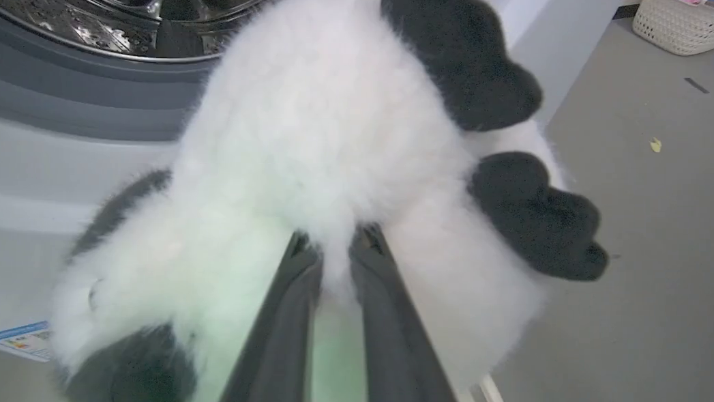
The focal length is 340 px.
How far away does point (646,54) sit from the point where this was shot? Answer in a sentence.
It's 90.9 cm away.
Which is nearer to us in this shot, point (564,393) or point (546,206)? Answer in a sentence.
Point (546,206) is closest.
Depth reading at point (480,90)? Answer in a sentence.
It's about 9.0 cm away.
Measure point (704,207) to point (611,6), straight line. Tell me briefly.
Just about 60.3 cm.
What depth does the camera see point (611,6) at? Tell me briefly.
About 24.0 cm from the camera.
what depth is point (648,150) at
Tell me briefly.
Maybe 69.7 cm.
